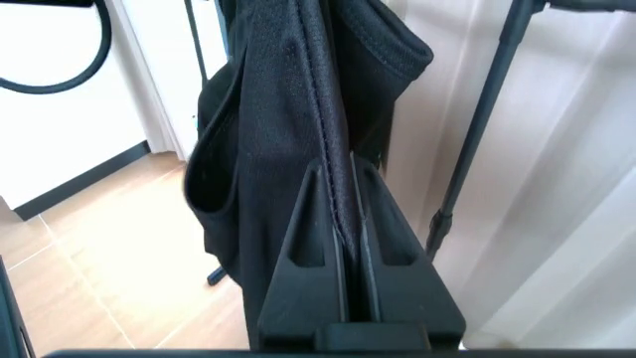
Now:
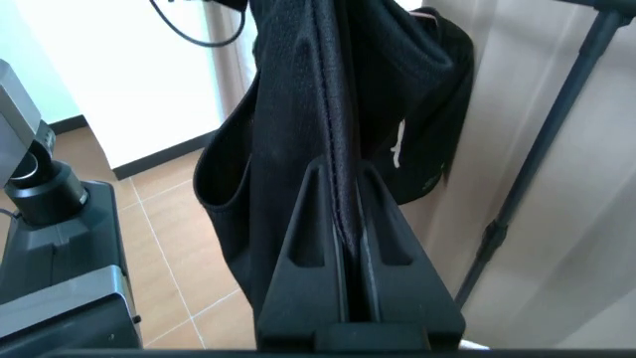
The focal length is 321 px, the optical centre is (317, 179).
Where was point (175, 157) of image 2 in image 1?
[93, 183]
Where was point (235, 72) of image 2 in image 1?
[146, 79]
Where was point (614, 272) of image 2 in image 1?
[543, 234]
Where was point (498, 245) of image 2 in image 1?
[445, 233]
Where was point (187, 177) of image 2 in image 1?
[111, 203]
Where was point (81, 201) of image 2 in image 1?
out of view
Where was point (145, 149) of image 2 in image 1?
[52, 180]
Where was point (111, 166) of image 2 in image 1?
[11, 206]
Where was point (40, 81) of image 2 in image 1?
out of view
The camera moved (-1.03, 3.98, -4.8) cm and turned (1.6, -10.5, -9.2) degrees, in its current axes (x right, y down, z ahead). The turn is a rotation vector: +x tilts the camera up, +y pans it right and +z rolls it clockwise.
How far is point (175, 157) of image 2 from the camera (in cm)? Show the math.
Same point in image 1: (93, 183)
Lens distortion: small
Without the rotation = (93, 183) rotated by (-1.6, 10.5, 9.2) degrees = (173, 163)
Disparity in y = 163 - 157 = 6 px, too small to triangulate
Estimated depth ≈ 204.0 cm
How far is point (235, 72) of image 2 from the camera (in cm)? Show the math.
Same point in image 1: (146, 79)
Lens distortion: small
Without the rotation = (146, 79) rotated by (-1.6, 10.5, 9.2) degrees = (232, 76)
Disparity in y = 76 - 72 = 4 px, too small to triangulate
Estimated depth ≈ 182.6 cm
